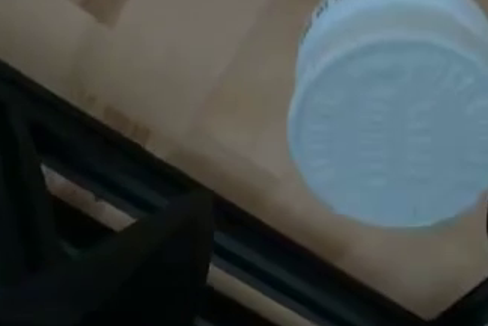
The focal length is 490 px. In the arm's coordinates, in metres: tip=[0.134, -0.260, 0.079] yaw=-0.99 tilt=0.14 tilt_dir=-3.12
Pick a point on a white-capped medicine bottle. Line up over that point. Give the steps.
White-capped medicine bottle: at (401, 124)
Where the gripper would land: (358, 205)
Offset right in the image ≈ 0.008 m
Offset up in the image ≈ 0.021 m
Image right, in the arm's axes = (cos(yaw), sin(yaw)) = (cos(-0.99), sin(-0.99)) = (0.549, -0.836)
Image up, in the arm's axes = (-sin(yaw), cos(yaw)) = (0.836, 0.549)
Move = offset right · image right + offset up · image up = 0.008 · (0.549, -0.836) + 0.021 · (0.836, 0.549) = (0.022, 0.005) m
New position = tip + move = (0.134, -0.260) + (0.022, 0.005) = (0.156, -0.255) m
Length of the move = √(0.022² + 0.005²) = 0.023 m
Lined up before moving (within 0.02 m)? 0.023 ≥ 0.02, so no
